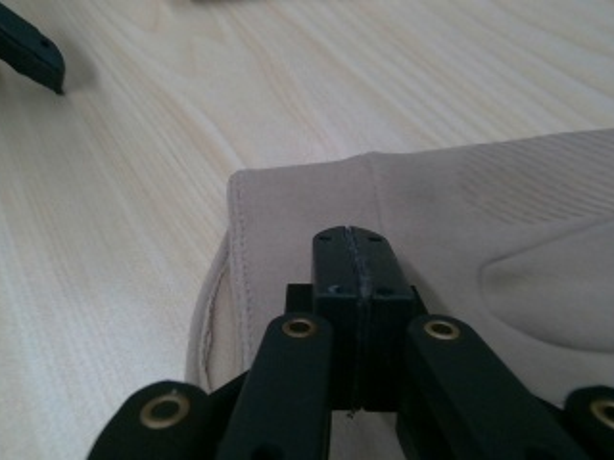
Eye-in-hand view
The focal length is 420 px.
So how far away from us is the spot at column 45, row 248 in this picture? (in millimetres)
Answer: ~147 millimetres
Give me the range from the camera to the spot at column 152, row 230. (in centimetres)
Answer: ~14.5 centimetres
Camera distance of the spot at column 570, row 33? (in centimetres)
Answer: ~16.9 centimetres
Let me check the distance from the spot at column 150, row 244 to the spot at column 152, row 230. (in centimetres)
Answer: ~0.5 centimetres
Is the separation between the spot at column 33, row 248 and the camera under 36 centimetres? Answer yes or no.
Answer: yes
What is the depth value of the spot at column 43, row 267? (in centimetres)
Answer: ~14.3 centimetres
